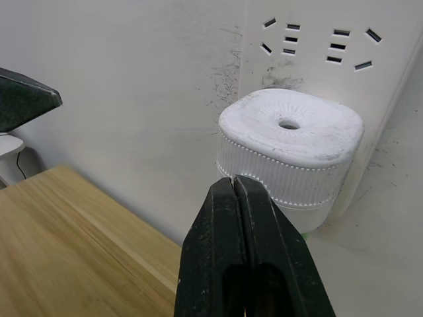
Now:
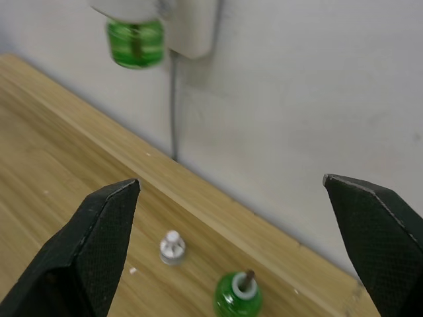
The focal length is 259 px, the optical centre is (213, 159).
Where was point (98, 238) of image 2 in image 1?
on the gripper
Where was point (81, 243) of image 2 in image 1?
on the gripper
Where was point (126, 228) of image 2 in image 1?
on the gripper
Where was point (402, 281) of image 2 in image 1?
on the gripper
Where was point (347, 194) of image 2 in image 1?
on the gripper
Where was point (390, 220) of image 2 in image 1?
on the gripper
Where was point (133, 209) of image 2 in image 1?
on the gripper
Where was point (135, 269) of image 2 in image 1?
out of view
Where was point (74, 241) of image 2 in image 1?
on the gripper
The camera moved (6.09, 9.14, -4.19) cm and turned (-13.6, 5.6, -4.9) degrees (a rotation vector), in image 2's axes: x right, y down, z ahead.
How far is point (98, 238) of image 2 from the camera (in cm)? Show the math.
Match in image 1: it moves with the camera, so can't triangulate
Depth: about 6.7 cm
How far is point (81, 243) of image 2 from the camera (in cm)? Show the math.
Match in image 1: it moves with the camera, so can't triangulate
Depth: about 6.1 cm
